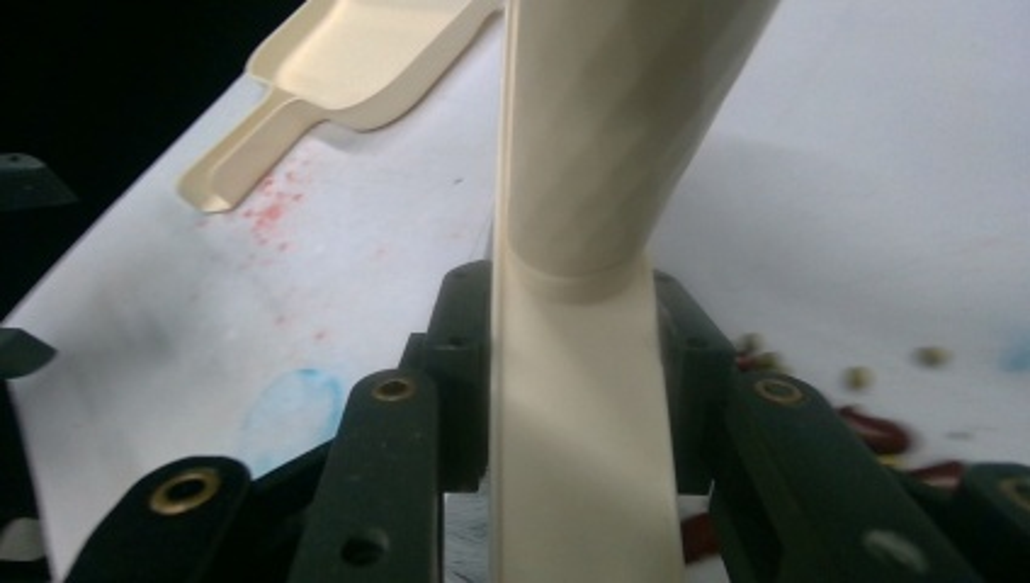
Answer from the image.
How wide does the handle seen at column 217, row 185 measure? Approximately 2.8 centimeters.
